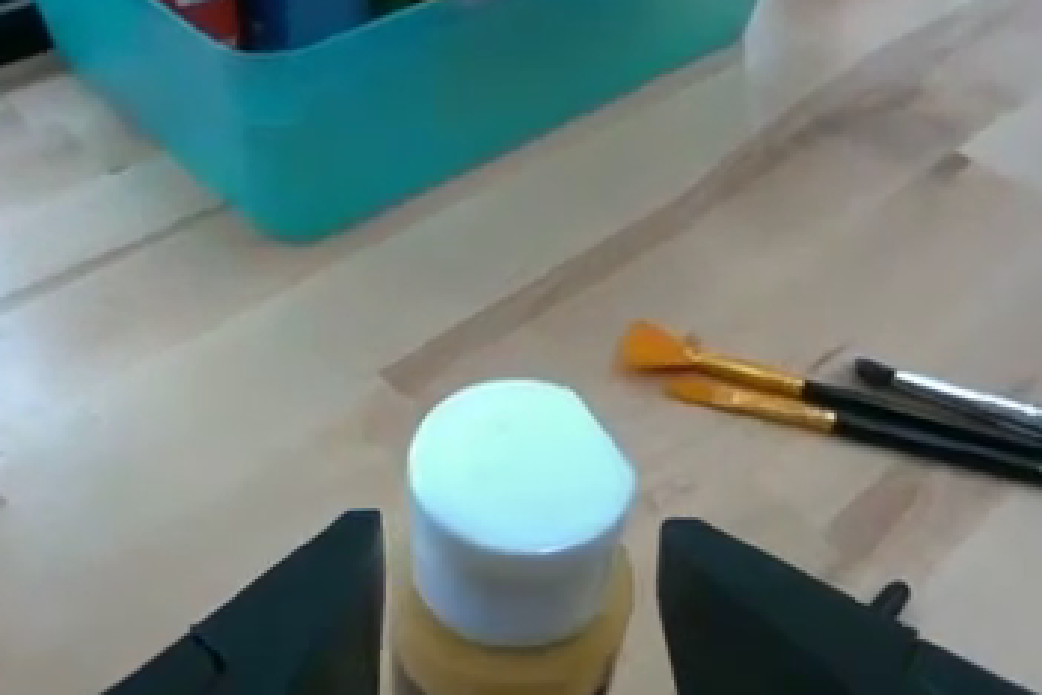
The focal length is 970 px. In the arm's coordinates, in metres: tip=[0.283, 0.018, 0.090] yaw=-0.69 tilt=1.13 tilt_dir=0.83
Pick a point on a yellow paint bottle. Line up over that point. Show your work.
Yellow paint bottle: pixel (506, 622)
Going straight down, the gripper lands at: (500, 640)
Gap right in the picture ≈ 0.000 m
Gap up in the picture ≈ 0.003 m
Picture right, in the arm's axes = (cos(yaw), sin(yaw)) = (cos(-0.69), sin(-0.69)) = (0.771, -0.637)
Picture up, in the arm's axes = (-sin(yaw), cos(yaw)) = (0.637, 0.771)
Move = gap right · picture right + gap up · picture up = 0.000 · (0.771, -0.637) + 0.003 · (0.637, 0.771) = (0.002, 0.002) m
Goal = tip + move = (0.283, 0.018) + (0.002, 0.002) = (0.285, 0.020) m
Length of the move = √(0.002² + 0.002²) = 0.003 m
Lined up before the move (within 0.02 m)? 0.003 < 0.02, so yes
